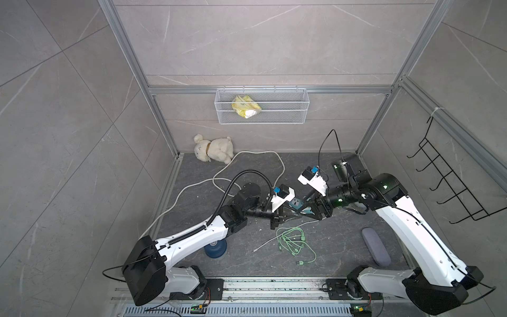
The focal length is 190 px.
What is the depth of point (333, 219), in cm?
94.5
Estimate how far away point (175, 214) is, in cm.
97.0
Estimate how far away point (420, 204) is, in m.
0.814
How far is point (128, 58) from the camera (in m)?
0.812
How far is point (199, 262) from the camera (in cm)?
81.9
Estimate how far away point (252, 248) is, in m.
0.859
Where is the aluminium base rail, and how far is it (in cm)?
(311, 296), 74.3 cm
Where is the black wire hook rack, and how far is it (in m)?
(447, 174), 0.687 m
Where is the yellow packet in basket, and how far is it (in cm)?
(244, 105), 87.1 cm
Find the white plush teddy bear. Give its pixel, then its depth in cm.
(220, 149), 111.2 cm
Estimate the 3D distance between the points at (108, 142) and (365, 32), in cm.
109.1
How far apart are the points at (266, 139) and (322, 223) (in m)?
0.579
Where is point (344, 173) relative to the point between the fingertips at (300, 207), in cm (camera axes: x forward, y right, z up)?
-12.3, 9.2, 11.5
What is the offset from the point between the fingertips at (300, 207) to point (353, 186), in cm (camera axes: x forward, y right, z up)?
-14.7, 10.3, 8.3
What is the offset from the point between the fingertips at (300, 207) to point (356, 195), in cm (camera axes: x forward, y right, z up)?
-15.6, 10.6, 6.0
